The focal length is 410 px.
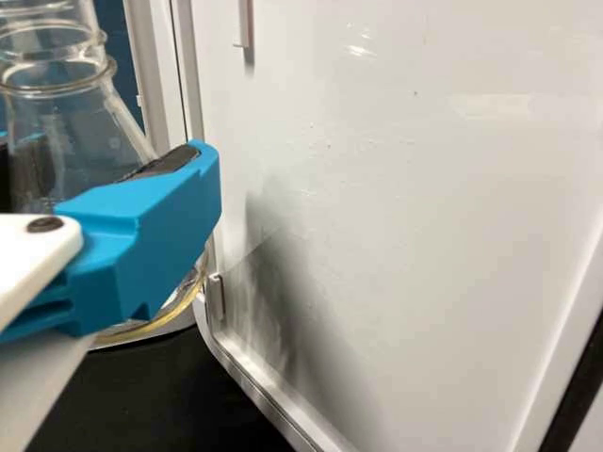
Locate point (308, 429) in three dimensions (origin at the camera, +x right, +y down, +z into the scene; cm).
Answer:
(0.4, 11.3, 22.8)

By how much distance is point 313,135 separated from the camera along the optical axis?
163mm

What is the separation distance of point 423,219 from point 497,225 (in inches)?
0.95

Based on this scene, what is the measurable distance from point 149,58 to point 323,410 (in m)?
0.224

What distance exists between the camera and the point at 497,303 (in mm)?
120

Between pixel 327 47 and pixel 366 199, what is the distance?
0.180 ft

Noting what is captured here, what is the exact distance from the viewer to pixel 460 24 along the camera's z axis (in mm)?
106

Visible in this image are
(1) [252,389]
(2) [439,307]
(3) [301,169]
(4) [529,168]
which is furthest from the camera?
(1) [252,389]

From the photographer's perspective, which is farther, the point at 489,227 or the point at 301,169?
the point at 301,169

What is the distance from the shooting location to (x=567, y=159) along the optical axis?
0.313ft

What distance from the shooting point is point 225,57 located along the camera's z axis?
19.6cm

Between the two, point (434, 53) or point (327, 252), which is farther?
point (327, 252)

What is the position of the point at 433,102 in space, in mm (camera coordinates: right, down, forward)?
(38, -35, 118)

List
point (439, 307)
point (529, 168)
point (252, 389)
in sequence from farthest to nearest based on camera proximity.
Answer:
point (252, 389)
point (439, 307)
point (529, 168)

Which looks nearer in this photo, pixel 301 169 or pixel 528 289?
pixel 528 289

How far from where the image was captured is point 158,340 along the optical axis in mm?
359

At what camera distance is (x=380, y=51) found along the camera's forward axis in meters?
0.127

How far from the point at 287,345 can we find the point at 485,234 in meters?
0.144

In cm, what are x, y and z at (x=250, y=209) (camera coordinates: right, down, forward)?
(-2.8, -0.8, 22.0)

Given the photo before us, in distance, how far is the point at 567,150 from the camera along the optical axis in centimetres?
9.5

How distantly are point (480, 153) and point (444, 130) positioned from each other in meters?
0.013

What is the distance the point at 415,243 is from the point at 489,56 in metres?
0.060

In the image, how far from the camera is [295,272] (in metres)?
0.203
